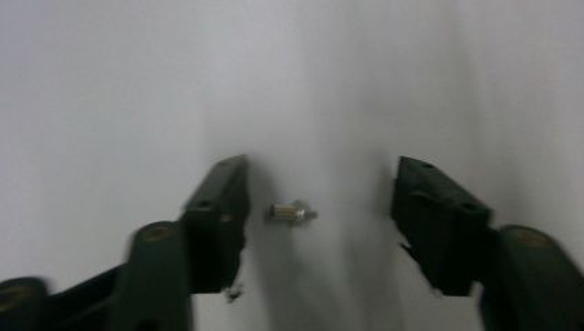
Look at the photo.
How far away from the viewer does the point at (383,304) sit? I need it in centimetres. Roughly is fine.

11 cm

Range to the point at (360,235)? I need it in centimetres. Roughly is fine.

11 cm

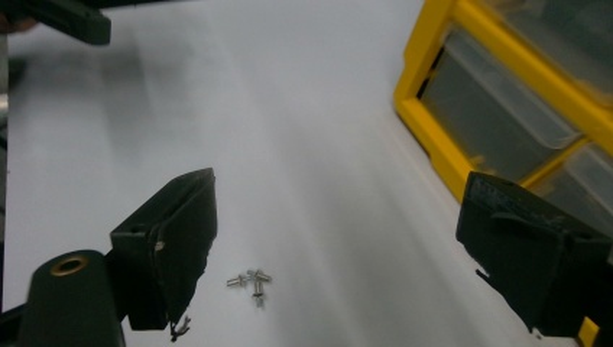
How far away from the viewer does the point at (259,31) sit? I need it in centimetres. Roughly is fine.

37 cm

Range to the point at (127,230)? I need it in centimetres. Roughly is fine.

6 cm

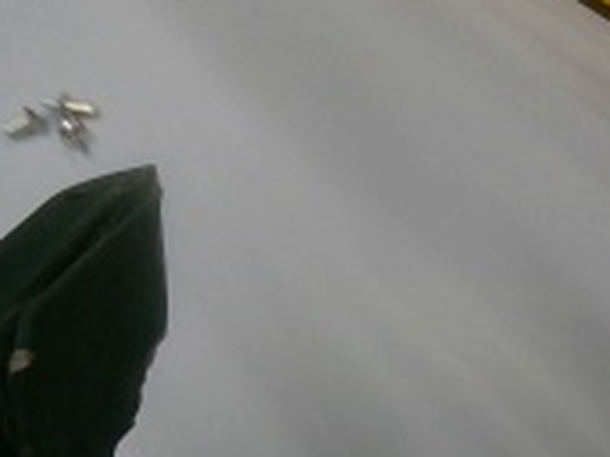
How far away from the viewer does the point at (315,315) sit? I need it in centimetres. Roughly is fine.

22 cm

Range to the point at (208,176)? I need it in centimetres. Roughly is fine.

26 cm

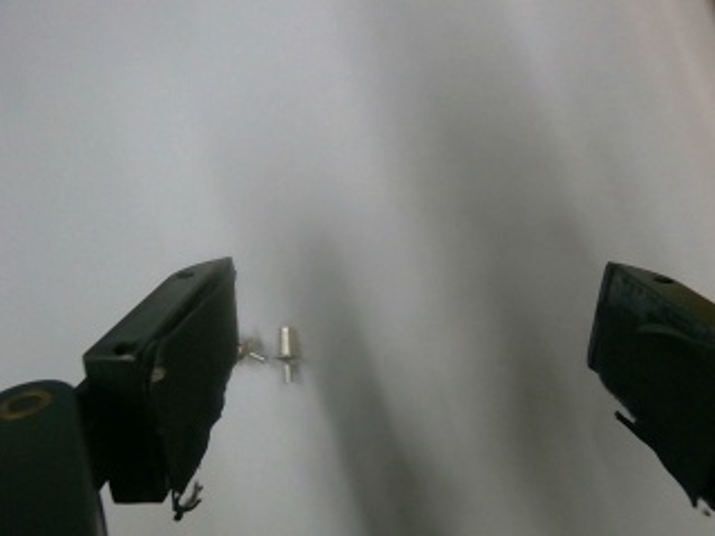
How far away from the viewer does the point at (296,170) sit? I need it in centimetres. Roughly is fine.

16 cm

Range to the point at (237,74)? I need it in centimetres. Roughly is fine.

16 cm

